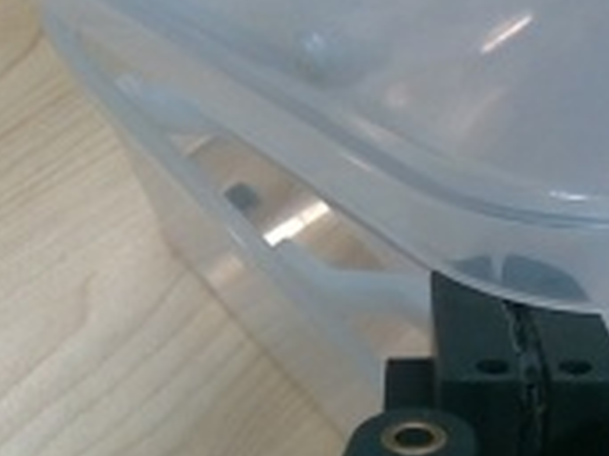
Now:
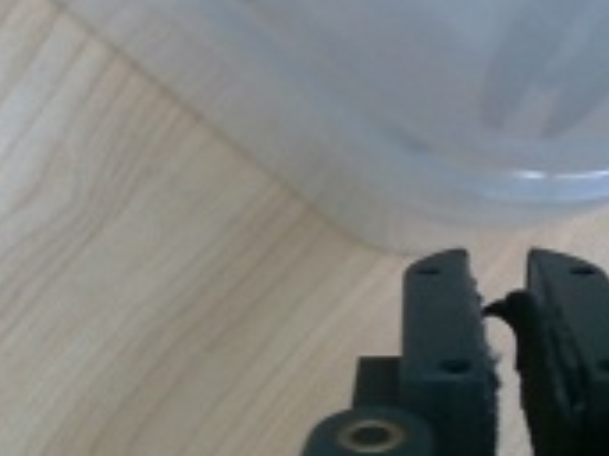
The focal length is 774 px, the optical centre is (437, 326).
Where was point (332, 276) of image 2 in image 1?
out of view
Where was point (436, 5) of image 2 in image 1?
hidden
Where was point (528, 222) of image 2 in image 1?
out of view
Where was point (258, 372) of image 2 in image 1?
out of view
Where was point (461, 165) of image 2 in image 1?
out of view
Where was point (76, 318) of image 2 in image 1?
out of view
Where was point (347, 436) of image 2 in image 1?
on the gripper
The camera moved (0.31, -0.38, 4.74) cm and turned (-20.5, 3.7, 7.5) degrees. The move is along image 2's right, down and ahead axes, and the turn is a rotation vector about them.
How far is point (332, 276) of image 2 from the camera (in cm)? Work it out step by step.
Match in image 1: out of view, so can't triangulate
Depth by eye ≈ 20.0 cm
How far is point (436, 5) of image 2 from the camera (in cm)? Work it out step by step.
Match in image 1: hidden, so can't triangulate
Depth by eye ≈ 20.4 cm
